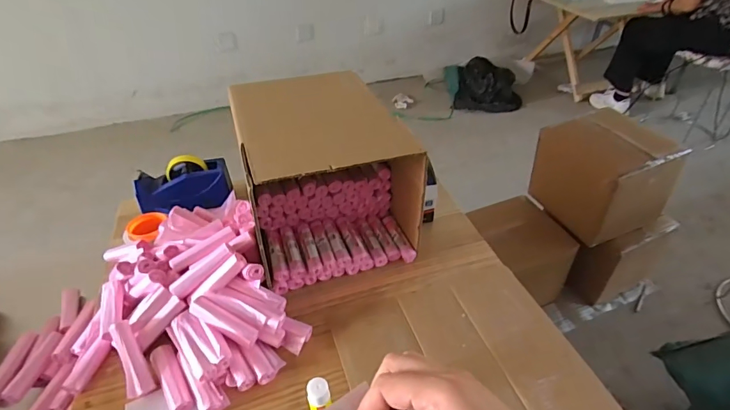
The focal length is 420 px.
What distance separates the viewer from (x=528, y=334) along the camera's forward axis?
71.4 centimetres

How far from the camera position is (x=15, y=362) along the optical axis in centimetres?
73.6

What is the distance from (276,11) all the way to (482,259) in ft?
6.411

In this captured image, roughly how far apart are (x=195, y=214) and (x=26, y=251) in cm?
142.1

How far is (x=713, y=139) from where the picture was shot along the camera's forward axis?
2.086 meters

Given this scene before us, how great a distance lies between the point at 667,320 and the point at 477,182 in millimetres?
779

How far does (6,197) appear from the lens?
1.843m

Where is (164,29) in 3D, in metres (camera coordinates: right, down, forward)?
(-1.065, -0.936, 2.254)

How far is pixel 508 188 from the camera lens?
1.625m

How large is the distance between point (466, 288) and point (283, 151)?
1.365 ft

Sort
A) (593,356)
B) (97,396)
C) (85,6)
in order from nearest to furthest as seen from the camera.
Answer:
(97,396)
(593,356)
(85,6)

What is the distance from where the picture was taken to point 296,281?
0.795 m

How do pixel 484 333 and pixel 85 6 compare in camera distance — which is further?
pixel 85 6

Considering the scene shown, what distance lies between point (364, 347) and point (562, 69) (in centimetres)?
243.3

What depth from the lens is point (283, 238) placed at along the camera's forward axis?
0.840m

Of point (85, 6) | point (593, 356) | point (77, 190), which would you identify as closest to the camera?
point (593, 356)

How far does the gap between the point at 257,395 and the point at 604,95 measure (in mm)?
2456

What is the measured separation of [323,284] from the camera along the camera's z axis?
2.648 feet

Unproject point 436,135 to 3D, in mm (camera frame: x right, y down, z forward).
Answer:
(362, -349, 2136)

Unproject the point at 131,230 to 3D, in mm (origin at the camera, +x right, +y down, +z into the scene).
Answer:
(-470, 52, 853)

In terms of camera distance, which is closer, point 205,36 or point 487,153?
point 487,153

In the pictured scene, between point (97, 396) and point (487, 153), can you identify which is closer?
point (97, 396)

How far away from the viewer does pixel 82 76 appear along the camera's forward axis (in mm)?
2267
